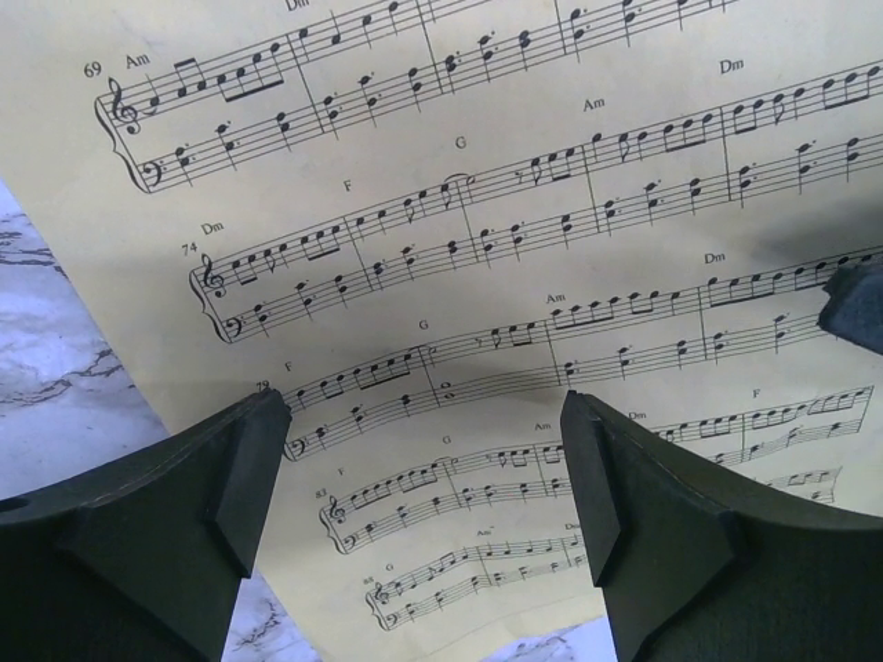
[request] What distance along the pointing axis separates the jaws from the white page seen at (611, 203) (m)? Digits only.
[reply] 0.039
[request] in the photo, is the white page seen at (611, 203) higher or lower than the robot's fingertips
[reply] higher
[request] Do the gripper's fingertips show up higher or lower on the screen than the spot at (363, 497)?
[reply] higher
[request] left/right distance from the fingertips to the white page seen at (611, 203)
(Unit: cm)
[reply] right by 5.1
